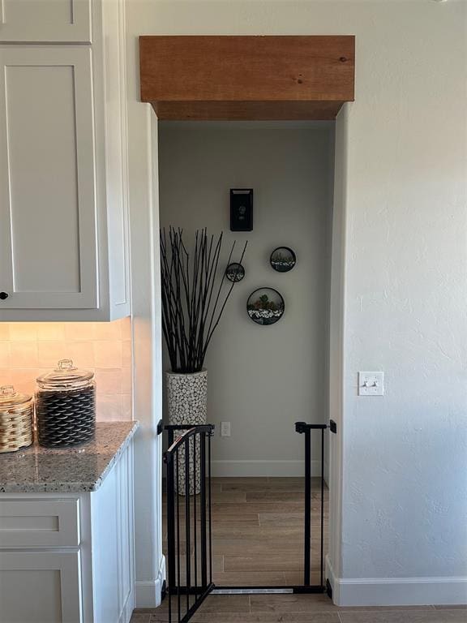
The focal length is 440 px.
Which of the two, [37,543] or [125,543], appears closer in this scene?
[37,543]

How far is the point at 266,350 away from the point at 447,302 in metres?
1.63

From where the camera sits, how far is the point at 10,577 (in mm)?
1520

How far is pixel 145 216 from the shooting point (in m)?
2.03

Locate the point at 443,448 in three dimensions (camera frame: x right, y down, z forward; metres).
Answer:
(1.01, 0.65, 2.11)

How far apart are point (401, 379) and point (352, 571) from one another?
959mm

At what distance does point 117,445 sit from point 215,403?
5.74 ft

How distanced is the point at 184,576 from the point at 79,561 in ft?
3.71

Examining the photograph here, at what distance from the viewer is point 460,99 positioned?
2012mm

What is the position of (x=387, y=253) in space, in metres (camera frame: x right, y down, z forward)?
(0.72, -0.27, 2.05)

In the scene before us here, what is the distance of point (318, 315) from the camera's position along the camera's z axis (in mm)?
3463

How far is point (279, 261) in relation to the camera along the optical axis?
3408mm

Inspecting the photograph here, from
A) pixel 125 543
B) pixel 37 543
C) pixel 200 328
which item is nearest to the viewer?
pixel 37 543

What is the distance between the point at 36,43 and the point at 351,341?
1.79m

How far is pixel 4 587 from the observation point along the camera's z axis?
1520mm

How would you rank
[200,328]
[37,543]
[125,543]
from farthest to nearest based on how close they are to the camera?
[200,328]
[125,543]
[37,543]

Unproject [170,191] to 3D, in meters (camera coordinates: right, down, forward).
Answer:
(-0.49, -0.93, 3.41)

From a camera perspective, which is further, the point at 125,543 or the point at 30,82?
the point at 125,543

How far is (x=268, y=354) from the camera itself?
11.4 ft

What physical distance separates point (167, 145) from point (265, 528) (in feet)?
9.29

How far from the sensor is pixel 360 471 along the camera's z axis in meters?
2.10

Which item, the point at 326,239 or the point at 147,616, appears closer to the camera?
the point at 147,616

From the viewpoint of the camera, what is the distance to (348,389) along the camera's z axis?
2.08 m
